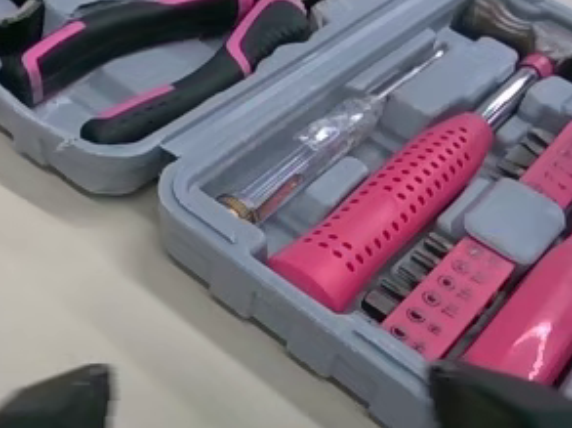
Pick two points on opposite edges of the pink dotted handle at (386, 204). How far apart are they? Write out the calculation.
Actual size ≈ 2.0 cm
Edges: (366, 180), (412, 236)
Size in the image = sqrt((412 - 366)^2 + (236 - 180)^2) = 72 px
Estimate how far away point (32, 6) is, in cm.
23.1
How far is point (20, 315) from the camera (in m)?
0.174
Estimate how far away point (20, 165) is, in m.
0.207
